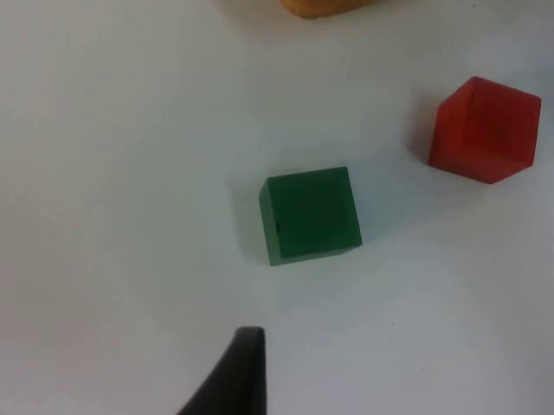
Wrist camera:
Prompt: How far does the green cube at x=310, y=214 lie from the point of view of this shot?
Response: 31.0 centimeters

Prompt: How far away does the spot at pixel x=258, y=156 sit from the point where this was shot?
Response: 36.3 centimeters

Prompt: Please tell me the depth of the spot at pixel x=210, y=55 as seen from the camera.
Response: 37.3 centimeters

Prompt: depth from camera for the spot at pixel x=35, y=161
Response: 34.1 centimeters

Prompt: What's the z-distance of the spot at pixel x=18, y=83 from the camera?
Response: 35.0 centimeters

Prompt: Depth estimate for the spot at pixel x=158, y=165, please.
Response: 35.2 centimeters

